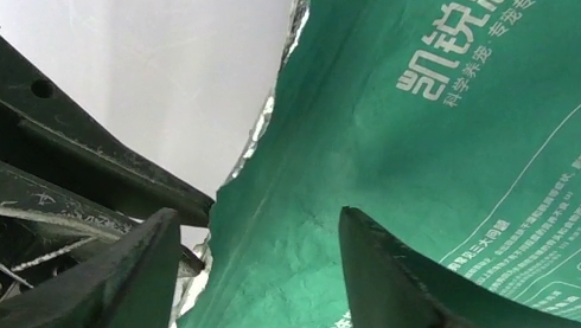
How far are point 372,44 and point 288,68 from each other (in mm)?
22

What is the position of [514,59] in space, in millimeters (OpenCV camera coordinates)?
(57, -27, 133)

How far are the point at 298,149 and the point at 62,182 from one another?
0.098 m

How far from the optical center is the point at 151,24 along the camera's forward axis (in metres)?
0.698

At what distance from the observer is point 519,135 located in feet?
0.475

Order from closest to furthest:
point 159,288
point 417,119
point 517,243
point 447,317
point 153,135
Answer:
point 447,317, point 159,288, point 417,119, point 517,243, point 153,135

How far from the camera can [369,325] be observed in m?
0.116

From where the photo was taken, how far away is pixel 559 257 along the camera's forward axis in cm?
16.9

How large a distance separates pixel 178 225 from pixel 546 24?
110mm

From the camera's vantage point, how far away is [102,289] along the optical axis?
0.085 m

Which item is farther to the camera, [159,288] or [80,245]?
[80,245]

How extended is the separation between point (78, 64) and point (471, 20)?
2.111 ft

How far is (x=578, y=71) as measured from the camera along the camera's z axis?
13.4 centimetres

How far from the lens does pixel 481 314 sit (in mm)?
74

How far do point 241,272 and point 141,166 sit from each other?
0.160 feet

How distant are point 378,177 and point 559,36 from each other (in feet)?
0.194

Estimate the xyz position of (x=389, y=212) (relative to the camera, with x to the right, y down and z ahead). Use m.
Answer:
(0.030, 0.015, 0.161)

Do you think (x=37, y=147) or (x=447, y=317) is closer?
(x=447, y=317)

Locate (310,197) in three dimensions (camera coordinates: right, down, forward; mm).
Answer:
(6, 10, 155)

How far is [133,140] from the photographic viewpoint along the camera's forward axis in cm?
75.7

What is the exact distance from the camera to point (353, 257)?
13.3 cm

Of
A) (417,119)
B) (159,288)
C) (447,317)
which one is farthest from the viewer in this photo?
(417,119)

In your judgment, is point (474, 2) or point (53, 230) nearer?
point (474, 2)
